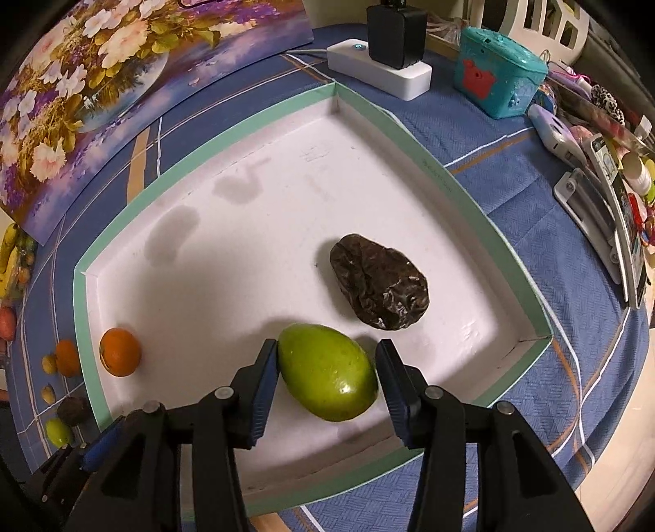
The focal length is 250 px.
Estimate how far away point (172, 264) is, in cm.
16.1
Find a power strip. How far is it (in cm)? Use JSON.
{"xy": [412, 85], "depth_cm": 17.4}
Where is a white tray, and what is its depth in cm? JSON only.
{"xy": [217, 257], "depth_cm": 15.7}
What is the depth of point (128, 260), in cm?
17.0
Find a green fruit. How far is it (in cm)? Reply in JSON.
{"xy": [326, 370], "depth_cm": 9.9}
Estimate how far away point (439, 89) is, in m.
0.188
